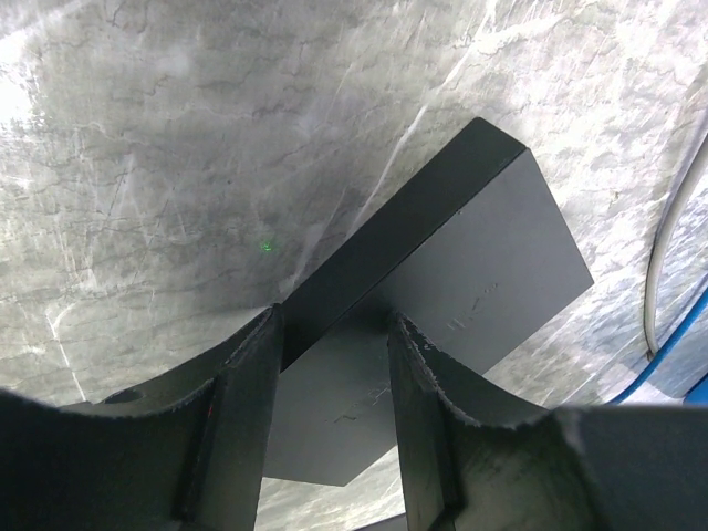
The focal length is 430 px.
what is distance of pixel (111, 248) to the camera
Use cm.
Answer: 12.1
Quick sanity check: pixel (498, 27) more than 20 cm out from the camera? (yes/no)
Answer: no
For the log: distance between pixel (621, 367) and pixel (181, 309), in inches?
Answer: 14.2
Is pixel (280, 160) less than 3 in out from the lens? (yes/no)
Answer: no
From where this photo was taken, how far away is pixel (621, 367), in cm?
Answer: 35.9
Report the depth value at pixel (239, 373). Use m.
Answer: 0.094
